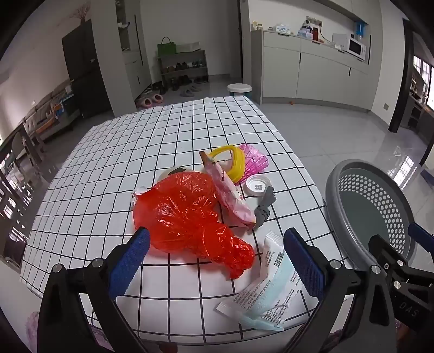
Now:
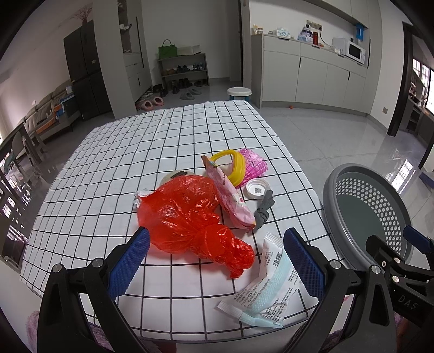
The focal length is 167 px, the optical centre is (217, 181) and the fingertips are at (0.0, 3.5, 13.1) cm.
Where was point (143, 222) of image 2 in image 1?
[140, 220]
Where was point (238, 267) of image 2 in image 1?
[237, 267]
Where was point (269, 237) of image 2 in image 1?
[270, 236]
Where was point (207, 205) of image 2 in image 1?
[206, 202]
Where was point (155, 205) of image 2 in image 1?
[151, 203]
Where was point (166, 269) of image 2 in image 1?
[163, 269]
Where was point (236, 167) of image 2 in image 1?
[236, 163]
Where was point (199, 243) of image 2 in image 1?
[196, 242]
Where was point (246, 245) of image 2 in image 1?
[246, 244]
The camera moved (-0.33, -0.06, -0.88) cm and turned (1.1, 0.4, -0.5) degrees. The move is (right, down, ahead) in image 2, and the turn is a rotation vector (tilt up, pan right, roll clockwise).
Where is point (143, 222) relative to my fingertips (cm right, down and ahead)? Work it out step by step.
Match in image 1: (140, 220)
Lens distortion: small
Without the rotation = (140, 220) rotated by (-1.1, -0.4, 0.5) degrees = (138, 223)
Parallax in x = 138 - 143 = -5 px, too small to triangulate
Depth ≈ 17.4 cm
Right of the camera ≈ -8.4 cm
Down from the camera ≈ 4.6 cm
Offset = (right, down, depth) - fingertips = (-8.4, 4.6, 17.4) - (0.0, 3.5, 13.1) = (-8.4, 1.1, 4.3) cm
If I closed now, would that point be between the fingertips? no
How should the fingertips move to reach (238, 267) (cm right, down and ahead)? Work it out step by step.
Match in image 1: (237, 267)
Lens distortion: too large to triangulate
Depth ≈ 16.7 cm
Right of the camera ≈ 2.3 cm
Down from the camera ≈ 9.5 cm
Offset = (right, down, depth) - fingertips = (2.3, 9.5, 16.7) - (0.0, 3.5, 13.1) = (2.3, 6.0, 3.6) cm
If I closed now, would that point be between the fingertips? no
